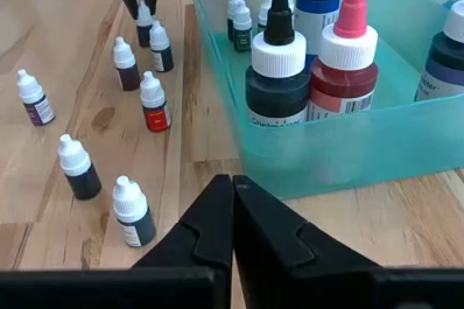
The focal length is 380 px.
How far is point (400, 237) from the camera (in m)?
0.206
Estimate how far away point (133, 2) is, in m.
0.372
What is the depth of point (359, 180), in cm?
22.9
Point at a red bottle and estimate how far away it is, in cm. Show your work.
Pixel: (344, 67)
Edges: (321, 49), (374, 52)
Span in the image = √((374 - 321)² + (52 - 49)²) = 53 px
Real span ≈ 2.6 cm
Depth = focal length · real span / span in the image = 380 · 2.6 / 53 = 18.6 cm
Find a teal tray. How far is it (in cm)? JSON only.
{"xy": [408, 139], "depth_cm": 20.6}
